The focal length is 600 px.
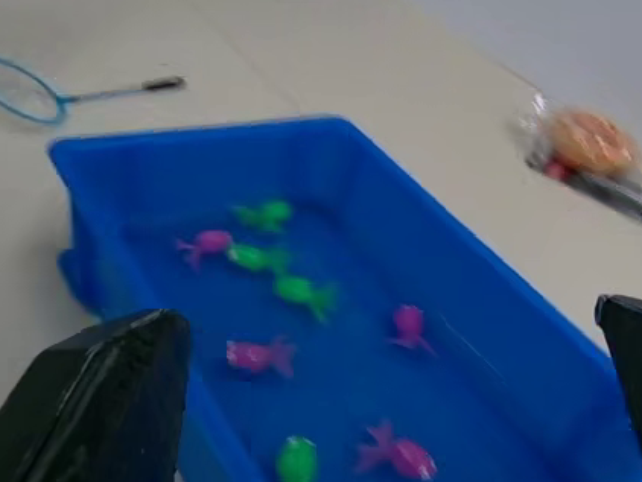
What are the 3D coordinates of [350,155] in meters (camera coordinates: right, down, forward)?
(0.019, -0.055, 0.389)

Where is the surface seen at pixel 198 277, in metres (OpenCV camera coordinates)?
(-0.069, 0.021, 0.342)

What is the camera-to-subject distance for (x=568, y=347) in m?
0.29

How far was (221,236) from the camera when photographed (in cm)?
36.2

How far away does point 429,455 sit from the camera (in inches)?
11.18

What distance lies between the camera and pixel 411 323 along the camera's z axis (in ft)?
1.13

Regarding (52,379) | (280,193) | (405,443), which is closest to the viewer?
(52,379)

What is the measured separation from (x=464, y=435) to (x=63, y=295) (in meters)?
0.22

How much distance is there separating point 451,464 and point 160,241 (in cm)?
20.5

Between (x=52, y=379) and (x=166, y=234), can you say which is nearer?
(x=52, y=379)

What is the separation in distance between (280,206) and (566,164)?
356 mm

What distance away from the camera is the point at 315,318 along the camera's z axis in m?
0.34

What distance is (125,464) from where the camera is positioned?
0.07 metres

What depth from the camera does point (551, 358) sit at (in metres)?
0.30

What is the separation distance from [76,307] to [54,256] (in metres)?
0.05

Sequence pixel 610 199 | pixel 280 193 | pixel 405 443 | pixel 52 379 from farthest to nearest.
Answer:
pixel 610 199, pixel 280 193, pixel 405 443, pixel 52 379

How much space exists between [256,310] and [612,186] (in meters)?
0.43

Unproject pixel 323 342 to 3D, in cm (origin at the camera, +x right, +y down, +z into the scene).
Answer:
(0.1, 5.6, 32.8)

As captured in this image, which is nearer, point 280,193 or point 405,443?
point 405,443

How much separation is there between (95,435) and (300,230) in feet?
1.09

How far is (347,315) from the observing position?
0.35 metres

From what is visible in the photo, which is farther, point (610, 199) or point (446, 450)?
point (610, 199)

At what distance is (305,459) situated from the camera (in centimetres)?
26.0
